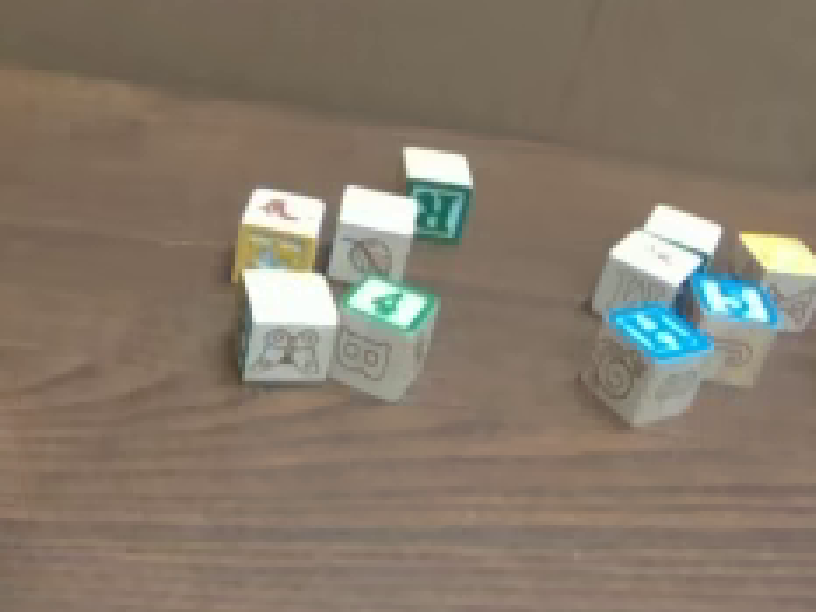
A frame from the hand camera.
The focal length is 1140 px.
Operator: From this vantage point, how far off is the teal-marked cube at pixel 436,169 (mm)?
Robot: 505 mm
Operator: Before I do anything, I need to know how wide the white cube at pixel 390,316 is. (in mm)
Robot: 30 mm
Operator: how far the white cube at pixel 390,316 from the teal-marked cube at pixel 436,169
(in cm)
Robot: 13 cm
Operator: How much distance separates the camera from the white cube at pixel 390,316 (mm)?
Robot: 395 mm
